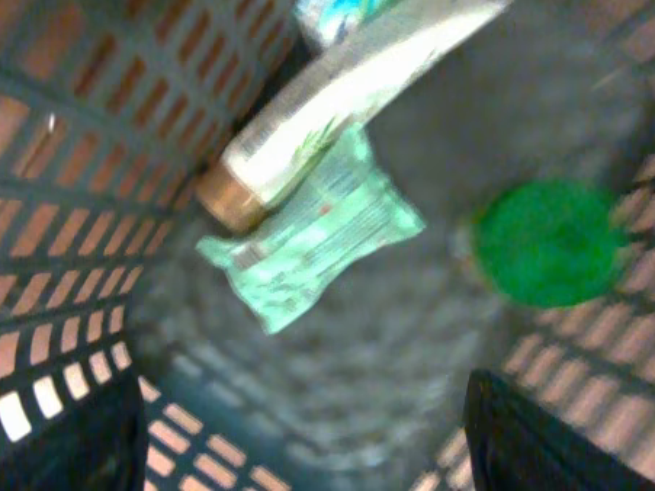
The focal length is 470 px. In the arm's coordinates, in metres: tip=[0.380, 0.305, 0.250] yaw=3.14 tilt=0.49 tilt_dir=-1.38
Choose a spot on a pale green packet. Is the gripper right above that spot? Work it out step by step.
Pale green packet: at (346, 215)
Spot straight below the gripper: (340, 287)
Offset right in the picture: about 0.005 m
Offset up in the picture: about 0.047 m
Picture right, in the arm's axes = (cos(yaw), sin(yaw)) = (cos(3.14), sin(3.14)) = (-1.000, 0.002)
Picture up, in the arm's axes = (-sin(yaw), cos(yaw)) = (-0.002, -1.000)
Move = offset right * picture right + offset up * picture up = 0.005 * (-1.000, 0.002) + 0.047 * (-0.002, -1.000) = (-0.005, -0.047) m
New position = tip + move = (0.380, 0.305) + (-0.005, -0.047) = (0.375, 0.258) m
Distance to move = sqrt((-0.005)^2 + (-0.047)^2) = 0.047 m
Lined up (within 0.02 m)? 0.047 >= 0.02, so no
